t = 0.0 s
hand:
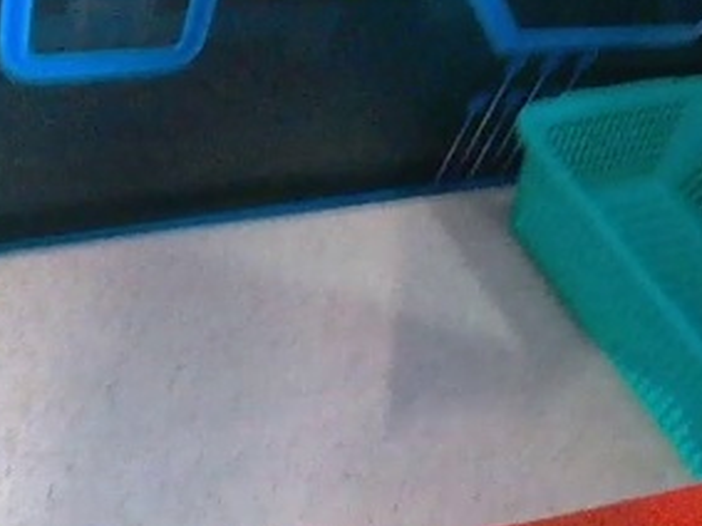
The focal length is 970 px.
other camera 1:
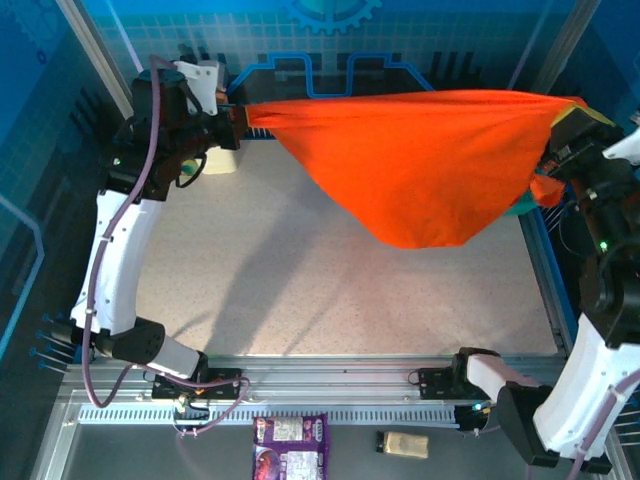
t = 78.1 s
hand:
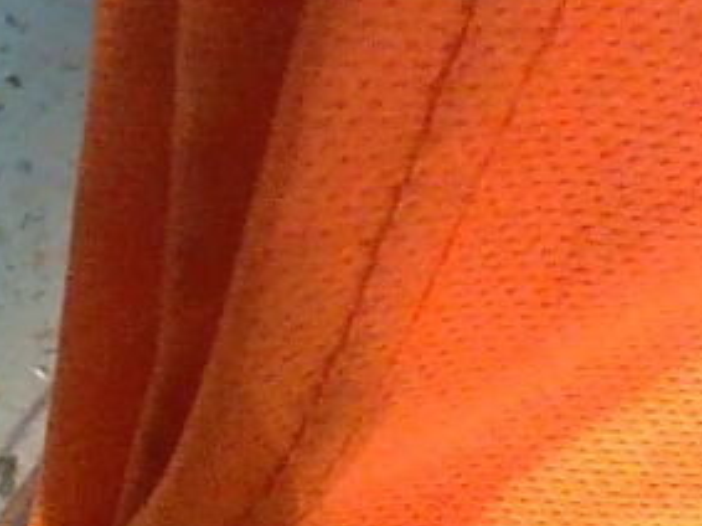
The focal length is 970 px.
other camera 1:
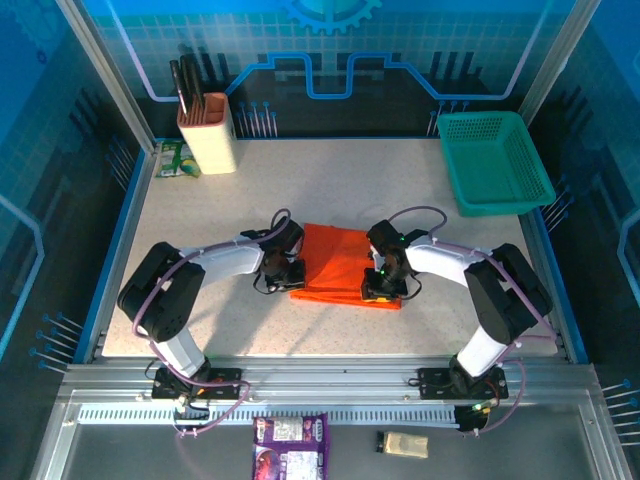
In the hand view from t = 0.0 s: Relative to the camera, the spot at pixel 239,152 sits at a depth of 71 cm.
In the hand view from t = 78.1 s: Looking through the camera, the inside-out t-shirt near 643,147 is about 8 cm away.
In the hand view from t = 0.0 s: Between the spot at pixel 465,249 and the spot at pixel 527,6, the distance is 20 cm.
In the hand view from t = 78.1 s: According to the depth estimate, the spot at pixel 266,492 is 8 cm from the camera.
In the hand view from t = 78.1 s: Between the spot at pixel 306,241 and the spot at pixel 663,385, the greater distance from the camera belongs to the spot at pixel 663,385.
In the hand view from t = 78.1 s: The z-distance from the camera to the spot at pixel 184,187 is 7 cm.
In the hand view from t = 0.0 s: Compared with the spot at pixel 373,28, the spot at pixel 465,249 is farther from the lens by 14 cm.
